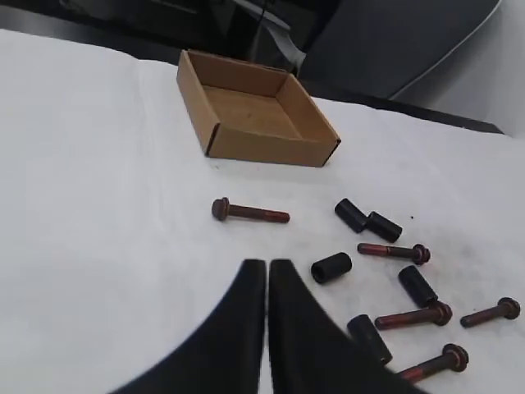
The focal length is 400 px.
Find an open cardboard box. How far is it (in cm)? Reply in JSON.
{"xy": [255, 111], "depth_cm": 51.8}
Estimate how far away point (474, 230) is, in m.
0.498
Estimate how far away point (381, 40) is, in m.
1.074
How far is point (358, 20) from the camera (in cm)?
116.7
